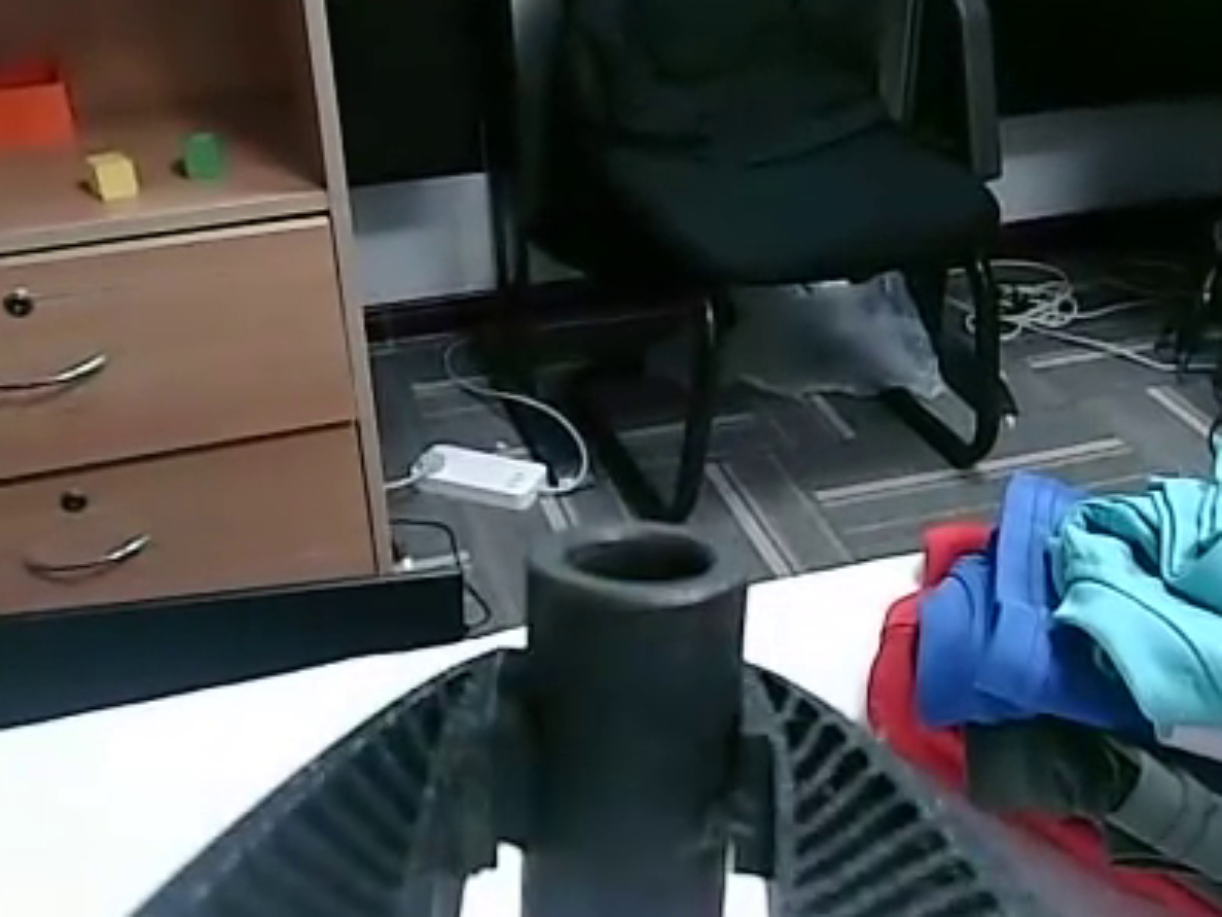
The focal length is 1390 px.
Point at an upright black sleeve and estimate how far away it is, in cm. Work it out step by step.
Position in the image: (634, 754)
Opposite edges: (530, 746), (743, 754)
Span in pixels = sqrt((743 - 530)^2 + (754 - 746)^2) = 213 px
Actual span ≈ 1.9 cm
Distance = focal length * actual span / span in pixels = 1390 * 1.9 / 213 = 12.4 cm
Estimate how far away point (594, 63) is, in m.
1.832
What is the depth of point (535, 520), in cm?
185.3
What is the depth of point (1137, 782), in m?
0.348
